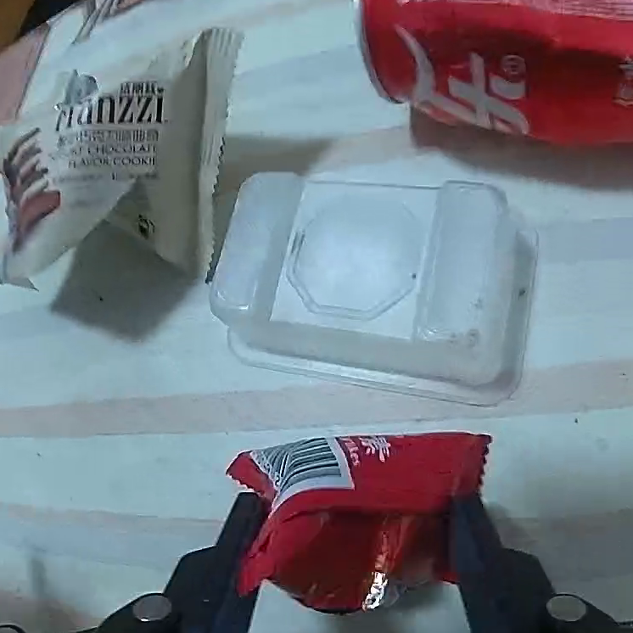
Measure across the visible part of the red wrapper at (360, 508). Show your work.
Real span: about 3.9 cm
Endpoints: (358, 436), (365, 608)
Span in pixels = sqrt((365 - 358)^2 + (608 - 436)^2) = 172 px
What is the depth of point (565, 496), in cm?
12.9
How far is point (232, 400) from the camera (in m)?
0.159
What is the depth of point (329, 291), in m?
0.133
